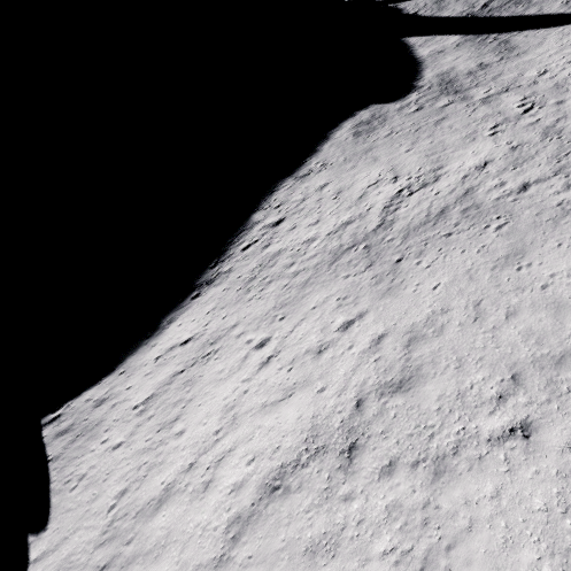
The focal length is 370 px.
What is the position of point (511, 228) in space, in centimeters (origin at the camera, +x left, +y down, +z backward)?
(-851, -217, -1306)

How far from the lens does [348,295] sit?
1427 cm

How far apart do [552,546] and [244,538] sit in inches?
261

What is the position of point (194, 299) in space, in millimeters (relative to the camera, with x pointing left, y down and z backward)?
(4432, 649, -18761)

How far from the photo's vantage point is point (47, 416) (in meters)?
15.9

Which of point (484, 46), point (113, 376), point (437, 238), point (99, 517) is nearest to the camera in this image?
point (99, 517)

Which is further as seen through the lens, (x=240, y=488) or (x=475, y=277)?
(x=475, y=277)

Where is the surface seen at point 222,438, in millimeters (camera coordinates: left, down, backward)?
(1928, 4769, -11896)

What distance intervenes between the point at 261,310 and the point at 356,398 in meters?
6.50

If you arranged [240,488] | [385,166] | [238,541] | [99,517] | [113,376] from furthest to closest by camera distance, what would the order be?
[385,166] > [113,376] > [99,517] > [240,488] > [238,541]

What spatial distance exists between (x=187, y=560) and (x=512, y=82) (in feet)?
103

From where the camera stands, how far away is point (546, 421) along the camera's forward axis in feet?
26.1

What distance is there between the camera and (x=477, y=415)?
28.7 ft

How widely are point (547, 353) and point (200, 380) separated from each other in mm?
11483

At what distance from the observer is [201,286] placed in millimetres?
19320

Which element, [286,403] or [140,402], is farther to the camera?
[140,402]

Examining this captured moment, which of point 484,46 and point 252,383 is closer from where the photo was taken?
point 252,383

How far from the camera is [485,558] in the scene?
22.3 feet

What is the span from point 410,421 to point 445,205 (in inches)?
407

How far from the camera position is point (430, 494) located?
26.4ft

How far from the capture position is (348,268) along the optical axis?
15540 mm

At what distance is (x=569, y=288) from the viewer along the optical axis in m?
10.2

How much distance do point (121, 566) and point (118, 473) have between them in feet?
9.56
